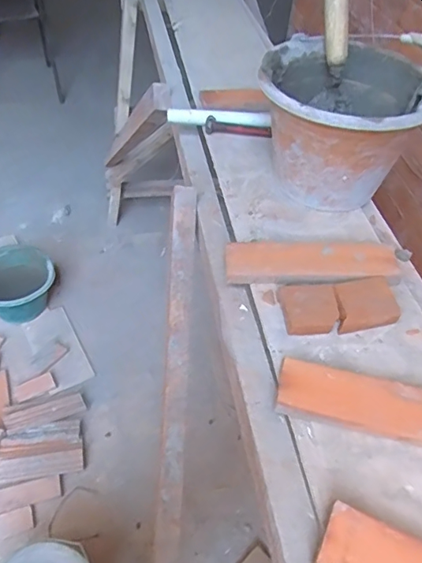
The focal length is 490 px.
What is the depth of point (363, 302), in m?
0.575
